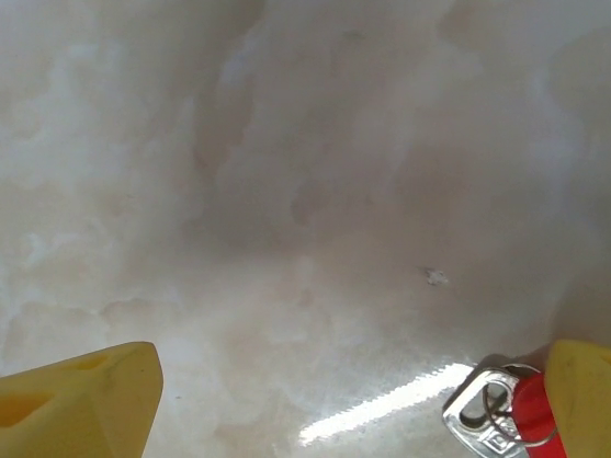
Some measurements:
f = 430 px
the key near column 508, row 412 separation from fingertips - 0.04 m.
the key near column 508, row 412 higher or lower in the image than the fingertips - Lower.
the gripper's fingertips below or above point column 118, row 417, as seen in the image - Above.
